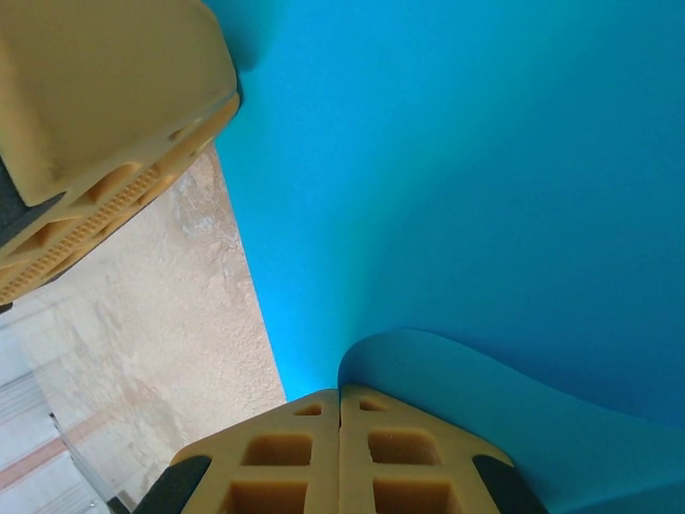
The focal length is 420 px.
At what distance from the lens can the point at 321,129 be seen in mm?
71

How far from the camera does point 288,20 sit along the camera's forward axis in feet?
0.220

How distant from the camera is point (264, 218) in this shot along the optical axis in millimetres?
90

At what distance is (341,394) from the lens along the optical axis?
0.086 metres

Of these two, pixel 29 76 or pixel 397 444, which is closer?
pixel 29 76

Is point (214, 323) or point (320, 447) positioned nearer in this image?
point (320, 447)

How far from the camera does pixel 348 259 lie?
0.078 metres

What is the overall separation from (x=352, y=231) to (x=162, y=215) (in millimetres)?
73

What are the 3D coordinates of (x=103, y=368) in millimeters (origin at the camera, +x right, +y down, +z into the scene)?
(-142, 69, 251)

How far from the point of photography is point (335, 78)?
2.58 inches

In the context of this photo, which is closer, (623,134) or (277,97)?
(623,134)

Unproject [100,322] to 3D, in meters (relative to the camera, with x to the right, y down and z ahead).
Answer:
(-0.123, 0.035, 0.214)

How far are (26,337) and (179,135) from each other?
1.654 ft

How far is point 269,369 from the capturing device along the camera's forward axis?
116 mm

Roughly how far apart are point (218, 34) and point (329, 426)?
0.068 m

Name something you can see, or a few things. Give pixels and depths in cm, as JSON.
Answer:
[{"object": "sheet", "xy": [482, 161], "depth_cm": 5.5}]

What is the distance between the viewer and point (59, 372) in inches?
15.01

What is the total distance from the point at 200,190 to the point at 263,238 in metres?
0.024
